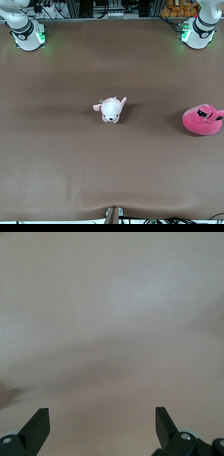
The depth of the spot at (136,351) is 61.5 cm.
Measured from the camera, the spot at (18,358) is 63.9 cm away.
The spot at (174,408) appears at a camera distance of 64.4 cm.
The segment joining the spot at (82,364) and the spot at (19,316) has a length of 26.9 cm.
